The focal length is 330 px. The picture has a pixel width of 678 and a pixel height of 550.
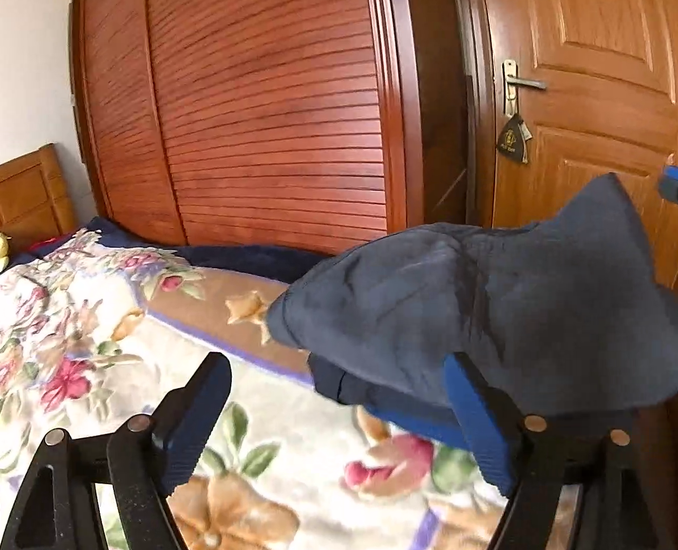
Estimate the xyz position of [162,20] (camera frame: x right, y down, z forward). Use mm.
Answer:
(-470, -685, 574)

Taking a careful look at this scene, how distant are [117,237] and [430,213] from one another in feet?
3.661

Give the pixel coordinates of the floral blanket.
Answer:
(44,343)

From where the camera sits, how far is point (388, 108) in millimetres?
465

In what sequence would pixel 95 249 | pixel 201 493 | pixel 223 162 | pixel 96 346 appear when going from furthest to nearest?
pixel 95 249 > pixel 223 162 > pixel 96 346 > pixel 201 493

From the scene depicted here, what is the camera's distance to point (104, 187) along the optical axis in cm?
115.6

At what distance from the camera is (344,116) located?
519 millimetres

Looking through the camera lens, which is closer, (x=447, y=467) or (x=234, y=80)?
(x=447, y=467)

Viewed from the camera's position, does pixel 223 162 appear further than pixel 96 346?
Yes

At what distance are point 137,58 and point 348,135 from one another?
78.6cm

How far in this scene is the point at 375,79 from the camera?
457mm

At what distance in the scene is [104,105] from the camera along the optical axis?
0.906m

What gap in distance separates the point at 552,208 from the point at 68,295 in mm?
1462

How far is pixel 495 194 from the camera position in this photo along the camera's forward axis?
933 mm

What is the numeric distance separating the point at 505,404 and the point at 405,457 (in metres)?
0.258

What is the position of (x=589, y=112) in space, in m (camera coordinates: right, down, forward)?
(0.719, -0.466, 0.637)

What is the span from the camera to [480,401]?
0.081 meters

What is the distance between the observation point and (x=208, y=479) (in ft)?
0.957
